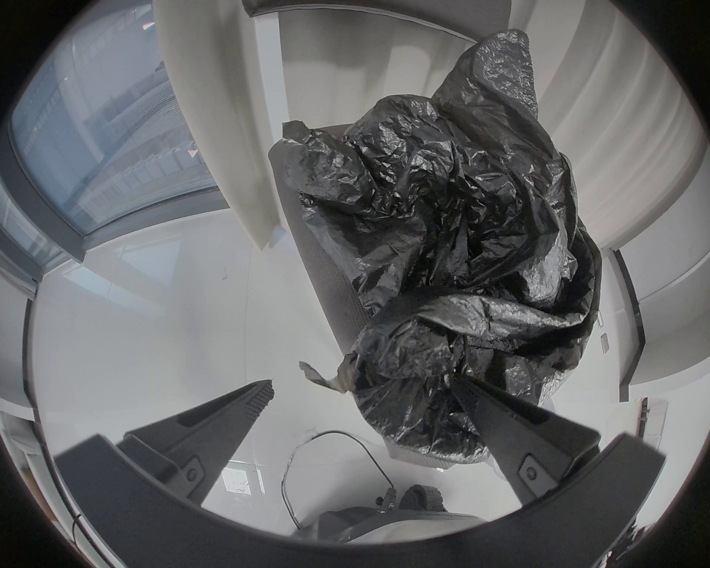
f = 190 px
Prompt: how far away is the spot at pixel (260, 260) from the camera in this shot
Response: Roughly 623 mm

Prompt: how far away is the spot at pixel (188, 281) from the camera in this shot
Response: Roughly 565 mm

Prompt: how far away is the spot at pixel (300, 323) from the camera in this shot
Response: Roughly 556 mm

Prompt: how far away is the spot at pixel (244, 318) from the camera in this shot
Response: Roughly 544 mm

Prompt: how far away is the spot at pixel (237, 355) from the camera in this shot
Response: Roughly 499 mm

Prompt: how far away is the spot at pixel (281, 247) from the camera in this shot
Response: Roughly 648 mm

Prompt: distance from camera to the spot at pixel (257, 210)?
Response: Roughly 501 mm

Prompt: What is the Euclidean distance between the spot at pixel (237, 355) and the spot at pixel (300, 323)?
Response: Roughly 220 mm

